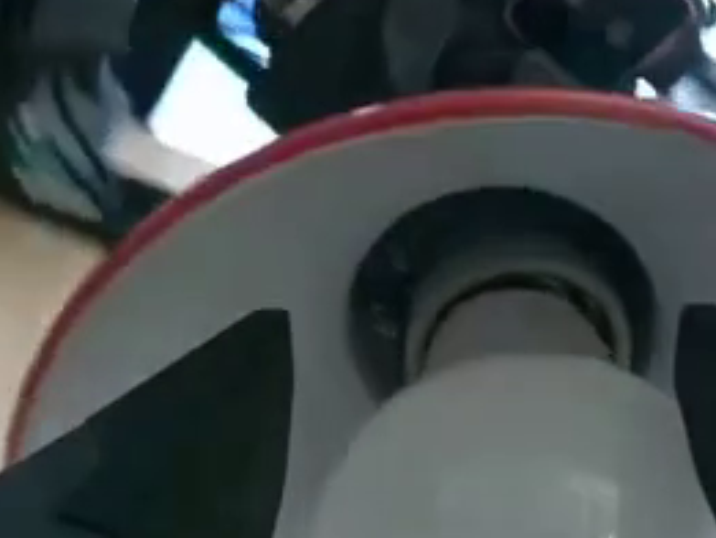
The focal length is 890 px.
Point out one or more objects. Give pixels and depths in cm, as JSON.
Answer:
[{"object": "socket", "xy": [495, 289], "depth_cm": 13.1}, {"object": "lamp shade", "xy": [517, 166], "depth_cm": 12.3}]

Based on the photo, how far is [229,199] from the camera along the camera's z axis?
122mm

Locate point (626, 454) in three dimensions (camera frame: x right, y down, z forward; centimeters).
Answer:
(3.6, 2.5, 12.0)

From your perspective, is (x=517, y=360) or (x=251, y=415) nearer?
(x=251, y=415)

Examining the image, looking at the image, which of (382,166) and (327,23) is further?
(327,23)

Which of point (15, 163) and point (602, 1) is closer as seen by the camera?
point (602, 1)

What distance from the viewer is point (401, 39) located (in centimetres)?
21.6

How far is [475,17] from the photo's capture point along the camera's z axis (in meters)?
0.254

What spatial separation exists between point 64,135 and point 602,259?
1.671 ft

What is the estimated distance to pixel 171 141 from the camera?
71.9 centimetres

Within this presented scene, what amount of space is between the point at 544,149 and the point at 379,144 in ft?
0.075

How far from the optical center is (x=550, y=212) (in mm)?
129

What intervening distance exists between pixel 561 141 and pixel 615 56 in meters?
0.154

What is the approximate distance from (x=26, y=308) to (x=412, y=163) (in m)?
0.419

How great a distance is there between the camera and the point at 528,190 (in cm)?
12.7

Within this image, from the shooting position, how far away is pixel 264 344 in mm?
95

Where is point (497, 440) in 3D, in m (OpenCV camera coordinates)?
(0.019, 0.023, 0.119)

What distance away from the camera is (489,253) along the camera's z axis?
0.425ft
